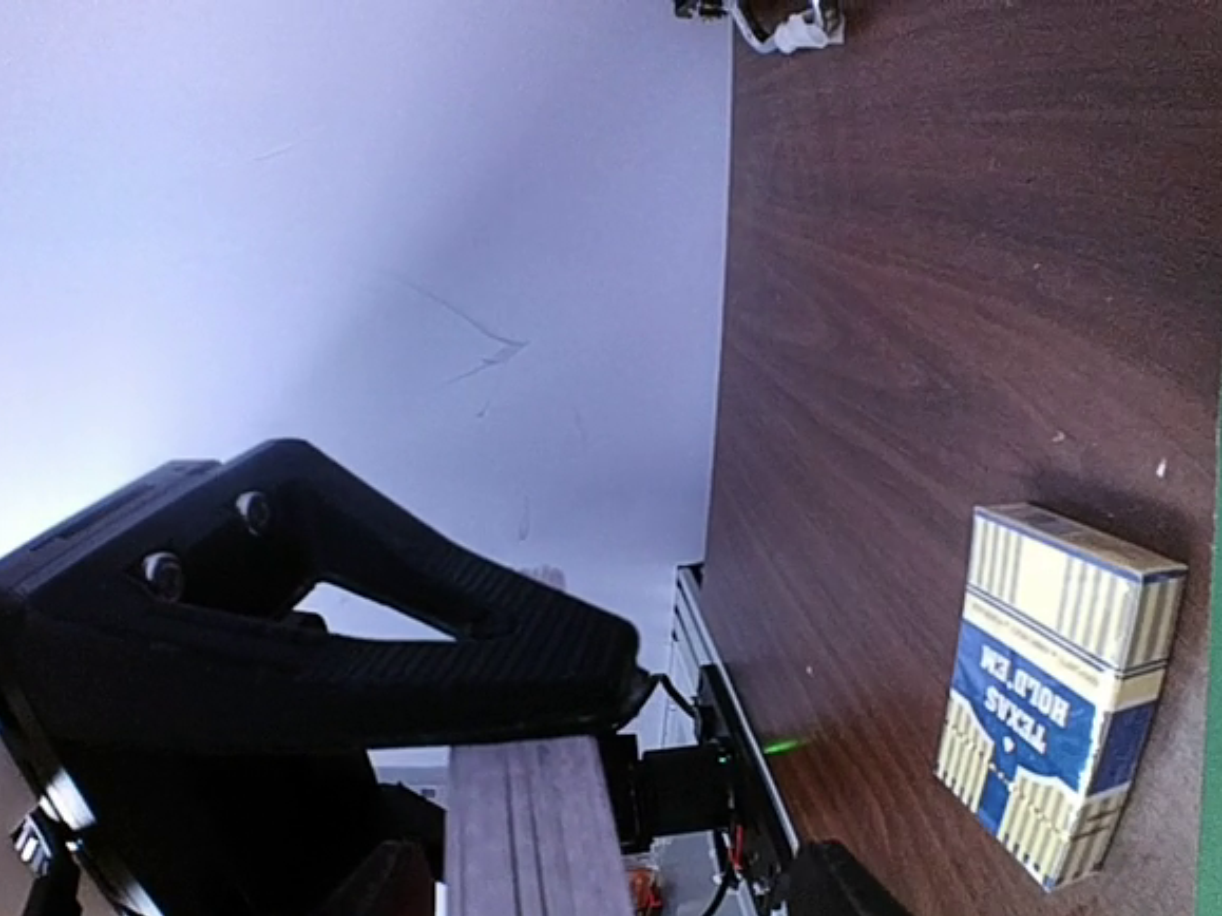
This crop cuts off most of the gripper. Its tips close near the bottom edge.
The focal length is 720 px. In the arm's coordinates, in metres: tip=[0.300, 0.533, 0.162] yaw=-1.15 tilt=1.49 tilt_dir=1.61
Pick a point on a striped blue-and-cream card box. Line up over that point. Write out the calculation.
Striped blue-and-cream card box: at (1073, 611)
Spot straight below the gripper: (609, 884)
Offset right in the image ~ -0.044 m (as if seen from straight overhead; perspective puts the point's pixel right of the landing spot)
Offset up in the image ~ 0.024 m
Image right, in the arm's axes = (cos(yaw), sin(yaw)) = (cos(-1.15), sin(-1.15)) = (0.408, -0.913)
Image up, in the arm's axes = (-sin(yaw), cos(yaw)) = (0.913, 0.408)
Move = offset right * image right + offset up * image up = -0.044 * (0.408, -0.913) + 0.024 * (0.913, 0.408) = (0.004, 0.050) m
Goal = tip + move = (0.300, 0.533) + (0.004, 0.050) = (0.304, 0.583) m
Length of the move = sqrt(0.004**2 + 0.050**2) = 0.050 m
Already lined up (within 0.02 m)? 0.050 >= 0.02, so no
